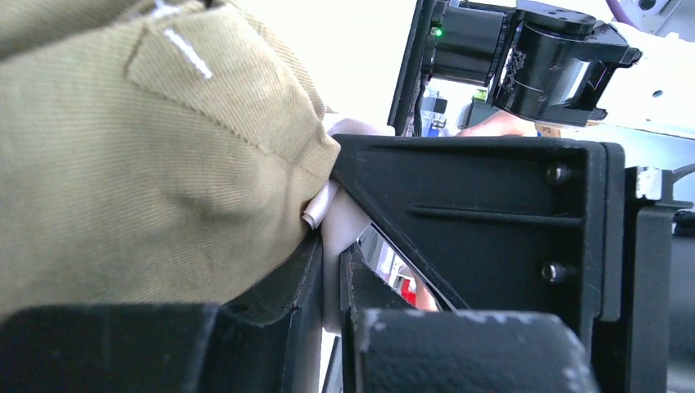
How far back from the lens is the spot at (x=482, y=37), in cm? About 29.2 cm from the camera.
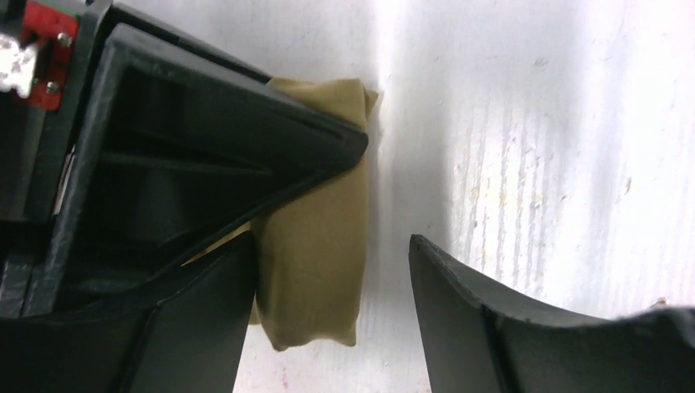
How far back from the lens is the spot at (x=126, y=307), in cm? About 7.0 cm from the camera.
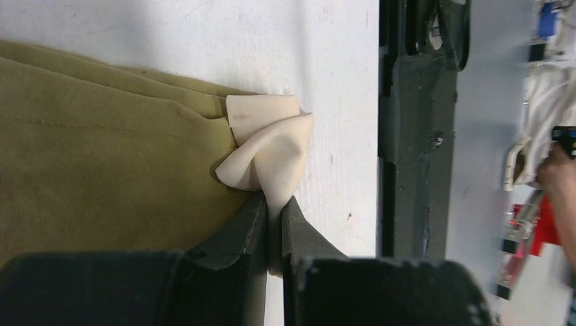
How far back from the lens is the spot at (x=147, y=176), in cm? About 10.9 cm from the camera.
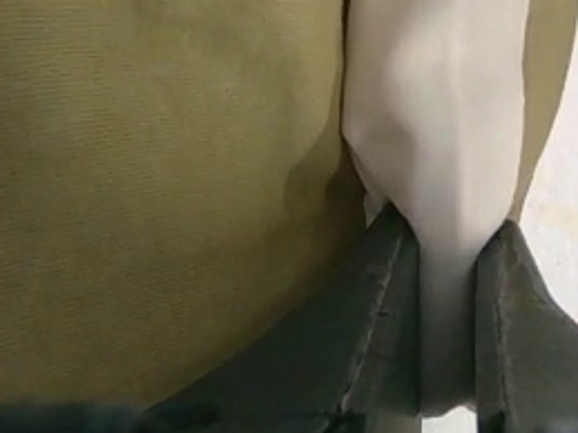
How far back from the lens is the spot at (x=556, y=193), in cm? About 19.0 cm from the camera.
